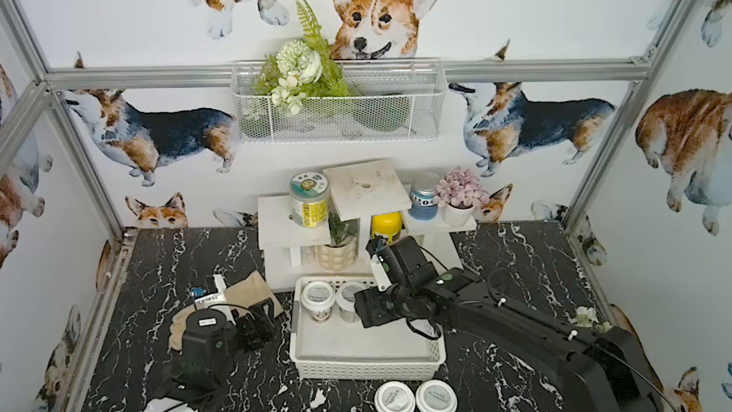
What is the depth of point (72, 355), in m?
1.06
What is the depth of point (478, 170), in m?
1.16
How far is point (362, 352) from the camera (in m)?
1.00
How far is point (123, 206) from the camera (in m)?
1.22
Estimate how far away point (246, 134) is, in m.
0.92
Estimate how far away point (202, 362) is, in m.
0.66
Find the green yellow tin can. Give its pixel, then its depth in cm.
(309, 190), 96.6 cm
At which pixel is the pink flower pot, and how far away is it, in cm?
(460, 193), 93.8 cm
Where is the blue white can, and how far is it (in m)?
(424, 186), 0.977 m
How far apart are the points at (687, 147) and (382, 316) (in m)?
0.66
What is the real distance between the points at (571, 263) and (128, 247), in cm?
111.1
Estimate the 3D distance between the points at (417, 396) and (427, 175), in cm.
45.6
